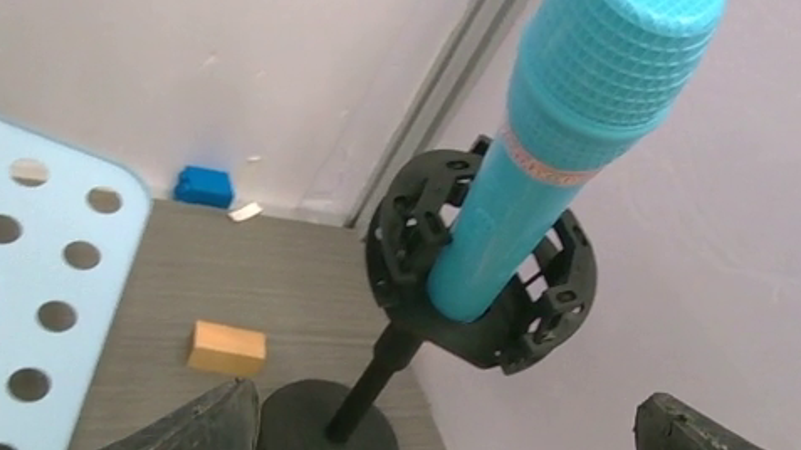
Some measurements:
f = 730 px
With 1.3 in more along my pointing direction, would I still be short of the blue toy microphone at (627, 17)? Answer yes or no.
yes
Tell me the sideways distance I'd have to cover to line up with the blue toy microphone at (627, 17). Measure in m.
right: 0.042
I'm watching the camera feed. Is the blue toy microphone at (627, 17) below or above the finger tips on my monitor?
above
